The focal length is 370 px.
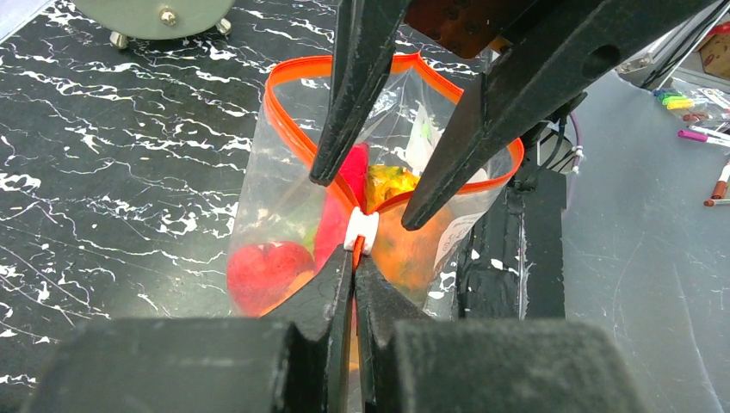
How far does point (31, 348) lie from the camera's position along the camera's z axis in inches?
13.53

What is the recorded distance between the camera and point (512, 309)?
1.406 feet

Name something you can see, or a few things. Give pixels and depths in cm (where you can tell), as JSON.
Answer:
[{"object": "white slider", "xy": [361, 231], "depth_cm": 12.8}, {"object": "red tomato", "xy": [268, 271]}]

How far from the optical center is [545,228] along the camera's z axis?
491 mm

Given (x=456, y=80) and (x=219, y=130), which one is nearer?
(x=219, y=130)

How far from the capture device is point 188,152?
480 millimetres

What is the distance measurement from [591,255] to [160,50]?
690mm

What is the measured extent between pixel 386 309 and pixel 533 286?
1.372ft

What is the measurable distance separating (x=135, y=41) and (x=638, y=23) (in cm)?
67.4

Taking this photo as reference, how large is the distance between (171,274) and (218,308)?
64 mm

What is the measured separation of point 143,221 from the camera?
1.389 ft

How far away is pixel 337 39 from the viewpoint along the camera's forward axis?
0.487 ft

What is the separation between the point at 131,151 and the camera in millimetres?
469

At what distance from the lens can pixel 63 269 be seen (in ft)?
1.258

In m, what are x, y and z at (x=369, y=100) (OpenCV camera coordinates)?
(0.004, -0.035, 0.118)

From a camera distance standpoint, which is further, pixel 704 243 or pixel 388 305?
pixel 704 243

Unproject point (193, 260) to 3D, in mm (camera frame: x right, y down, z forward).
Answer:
(-182, 55, 408)

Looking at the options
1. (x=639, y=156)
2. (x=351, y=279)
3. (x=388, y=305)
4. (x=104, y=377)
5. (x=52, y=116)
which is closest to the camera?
(x=104, y=377)
